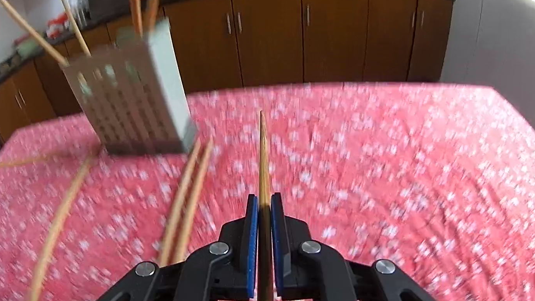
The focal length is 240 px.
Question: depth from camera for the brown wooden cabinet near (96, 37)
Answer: From where the picture was taken, the brown wooden cabinet near (96, 37) is about 106.8 cm away.

